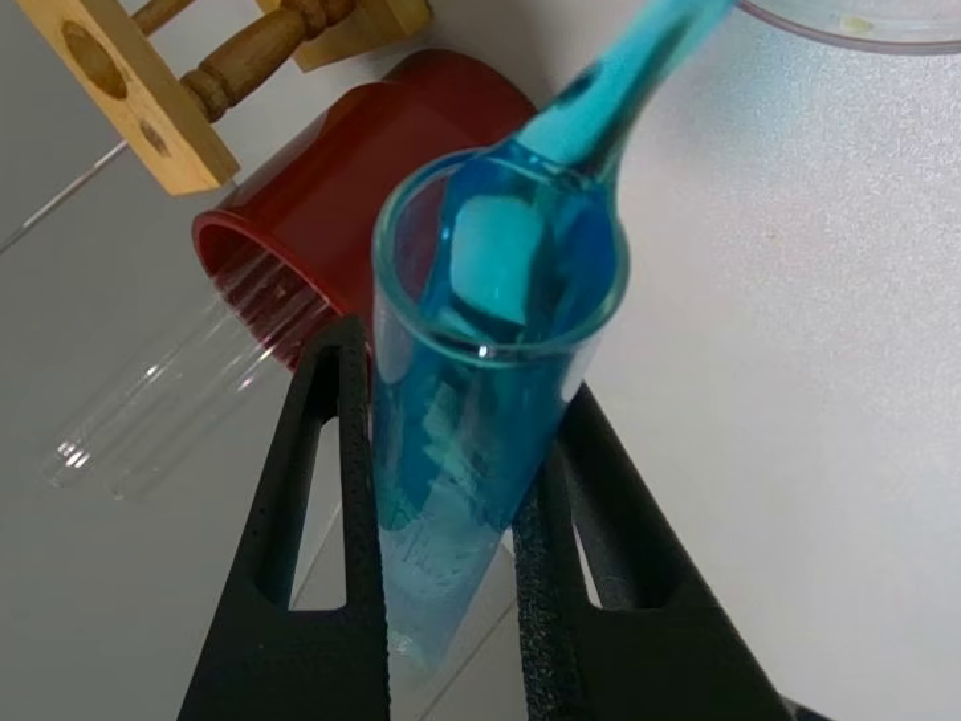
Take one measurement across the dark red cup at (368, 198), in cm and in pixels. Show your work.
True size ≈ 10.7 cm
Edges: (234, 310), (509, 82)
Size in pixels = sqrt((509 - 234)^2 + (310 - 82)^2) = 357 px
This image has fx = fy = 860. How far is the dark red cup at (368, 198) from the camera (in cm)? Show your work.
Depth = focal length * true size / size in pixels = 860 * 10.7 / 357 = 25.8 cm
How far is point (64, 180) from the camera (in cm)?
40.7
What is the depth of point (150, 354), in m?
0.445
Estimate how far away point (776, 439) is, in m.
0.286
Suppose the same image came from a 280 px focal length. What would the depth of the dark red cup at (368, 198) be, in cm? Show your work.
Depth = focal length * true size / size in pixels = 280 * 10.7 / 357 = 8.4 cm
